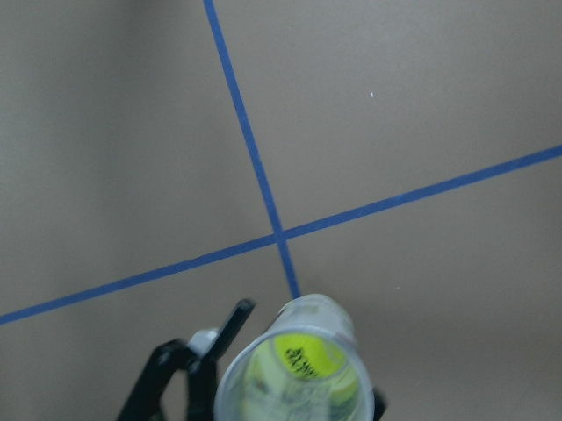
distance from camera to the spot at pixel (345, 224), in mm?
415
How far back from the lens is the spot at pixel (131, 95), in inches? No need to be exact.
18
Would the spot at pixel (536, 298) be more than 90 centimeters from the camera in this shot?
No
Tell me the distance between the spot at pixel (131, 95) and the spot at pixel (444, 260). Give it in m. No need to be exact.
0.38
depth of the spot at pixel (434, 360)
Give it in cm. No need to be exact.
40
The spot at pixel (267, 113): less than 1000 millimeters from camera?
Yes
